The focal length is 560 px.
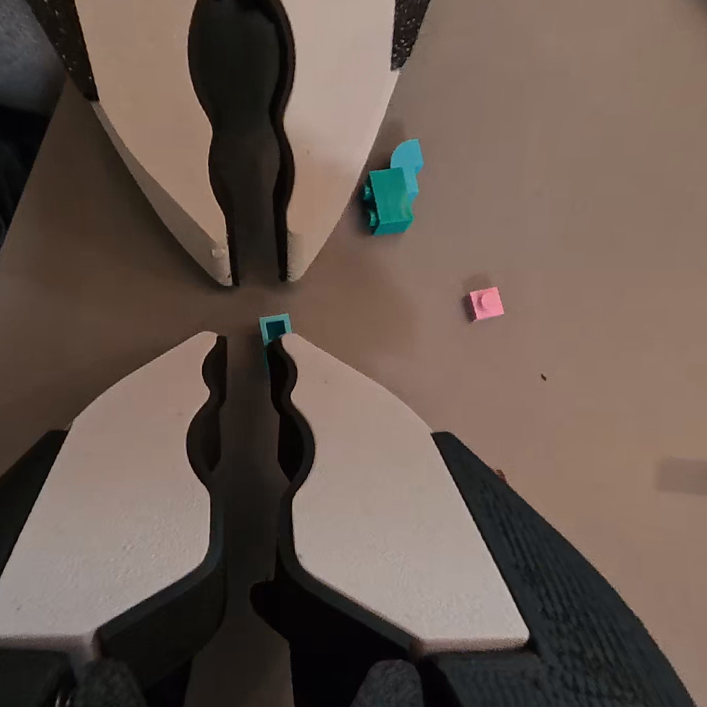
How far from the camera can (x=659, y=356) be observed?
0.580 ft

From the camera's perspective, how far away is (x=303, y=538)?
75 millimetres

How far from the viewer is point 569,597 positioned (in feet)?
0.241

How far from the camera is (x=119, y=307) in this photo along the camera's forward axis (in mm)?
147

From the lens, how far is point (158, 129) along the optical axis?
0.117m

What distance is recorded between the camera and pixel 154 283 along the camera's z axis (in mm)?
150
